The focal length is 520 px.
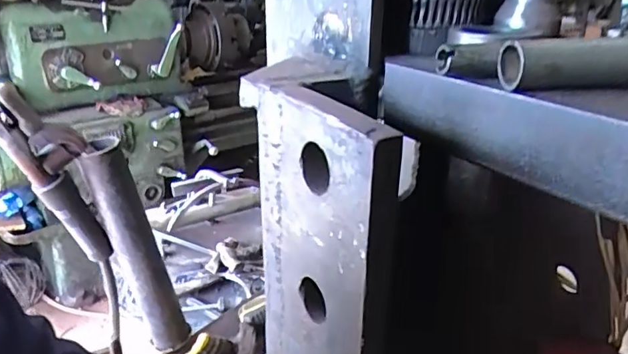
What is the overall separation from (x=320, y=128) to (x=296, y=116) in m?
0.028

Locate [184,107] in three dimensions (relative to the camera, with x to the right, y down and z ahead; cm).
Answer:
(-56.2, -30.2, 227.5)

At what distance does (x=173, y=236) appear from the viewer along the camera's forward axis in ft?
3.035

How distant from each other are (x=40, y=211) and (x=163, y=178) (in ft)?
1.622

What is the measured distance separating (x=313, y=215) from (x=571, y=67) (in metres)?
0.165

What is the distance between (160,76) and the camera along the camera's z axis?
7.003 feet

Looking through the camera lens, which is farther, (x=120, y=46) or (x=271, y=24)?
(x=120, y=46)

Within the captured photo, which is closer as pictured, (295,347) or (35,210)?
(295,347)

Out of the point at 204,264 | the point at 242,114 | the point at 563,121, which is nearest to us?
the point at 563,121

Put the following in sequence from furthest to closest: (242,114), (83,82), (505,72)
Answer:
(242,114)
(83,82)
(505,72)

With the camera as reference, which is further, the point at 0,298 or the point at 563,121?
the point at 0,298

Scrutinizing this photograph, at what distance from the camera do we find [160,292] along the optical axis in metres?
0.678

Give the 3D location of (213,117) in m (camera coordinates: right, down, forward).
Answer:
(-0.447, -0.264, 2.322)

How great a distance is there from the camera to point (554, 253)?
563mm

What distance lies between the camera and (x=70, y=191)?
1.907 ft

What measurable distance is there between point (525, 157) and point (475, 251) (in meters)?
0.339

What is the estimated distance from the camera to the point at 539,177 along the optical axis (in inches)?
11.12

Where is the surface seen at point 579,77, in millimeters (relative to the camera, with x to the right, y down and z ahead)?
(144, -54, 288)

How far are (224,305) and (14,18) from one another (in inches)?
64.74

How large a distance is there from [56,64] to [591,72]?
2058 mm

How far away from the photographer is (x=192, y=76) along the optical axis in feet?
8.781

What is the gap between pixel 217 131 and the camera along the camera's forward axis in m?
2.255

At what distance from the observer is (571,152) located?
263mm
